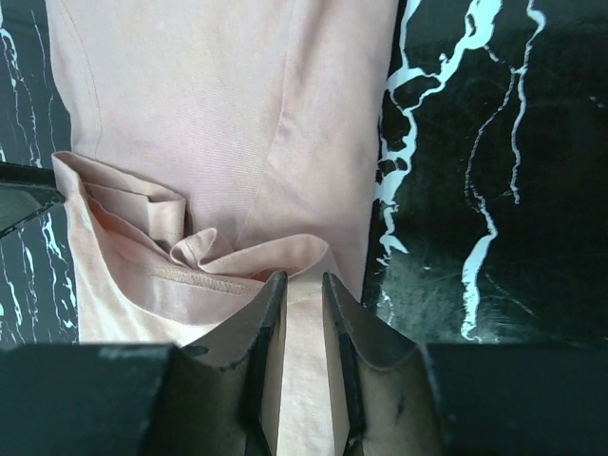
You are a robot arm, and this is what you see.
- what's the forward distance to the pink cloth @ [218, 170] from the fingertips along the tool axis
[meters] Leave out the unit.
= 0.072
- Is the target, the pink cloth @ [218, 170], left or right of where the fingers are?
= left
